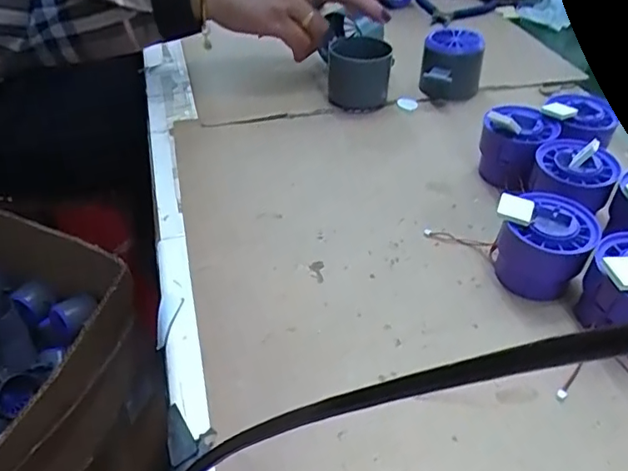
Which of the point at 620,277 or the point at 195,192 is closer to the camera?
the point at 620,277

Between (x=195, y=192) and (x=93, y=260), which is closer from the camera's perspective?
(x=195, y=192)

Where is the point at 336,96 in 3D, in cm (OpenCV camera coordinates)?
(2.2, -13.8, 55.7)

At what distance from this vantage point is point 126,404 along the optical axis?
2.693ft

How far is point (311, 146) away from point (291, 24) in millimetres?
138

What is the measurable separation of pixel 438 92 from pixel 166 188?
0.924 feet

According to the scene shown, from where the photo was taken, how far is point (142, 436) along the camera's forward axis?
861 millimetres

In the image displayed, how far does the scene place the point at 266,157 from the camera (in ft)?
1.568

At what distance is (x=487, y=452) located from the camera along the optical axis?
0.286 m

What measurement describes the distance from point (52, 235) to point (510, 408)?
655mm

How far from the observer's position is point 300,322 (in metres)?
0.346

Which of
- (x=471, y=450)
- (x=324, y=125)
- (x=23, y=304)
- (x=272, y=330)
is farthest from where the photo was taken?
(x=23, y=304)

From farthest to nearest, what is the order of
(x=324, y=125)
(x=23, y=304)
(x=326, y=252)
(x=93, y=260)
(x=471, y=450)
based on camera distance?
(x=23, y=304) > (x=93, y=260) > (x=324, y=125) > (x=326, y=252) > (x=471, y=450)

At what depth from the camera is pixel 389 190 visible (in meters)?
0.441

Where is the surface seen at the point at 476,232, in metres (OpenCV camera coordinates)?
(0.123, -0.002, 0.423)

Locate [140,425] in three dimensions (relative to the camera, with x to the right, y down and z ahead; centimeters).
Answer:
(-26.5, 29.1, 85.1)

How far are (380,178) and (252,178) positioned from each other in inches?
4.10

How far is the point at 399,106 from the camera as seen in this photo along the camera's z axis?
555 mm

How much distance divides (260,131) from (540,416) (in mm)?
331

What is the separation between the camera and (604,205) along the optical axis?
1.296 ft

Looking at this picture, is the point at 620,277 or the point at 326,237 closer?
the point at 620,277

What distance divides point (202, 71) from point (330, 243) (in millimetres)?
279

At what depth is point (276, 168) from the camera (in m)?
0.464
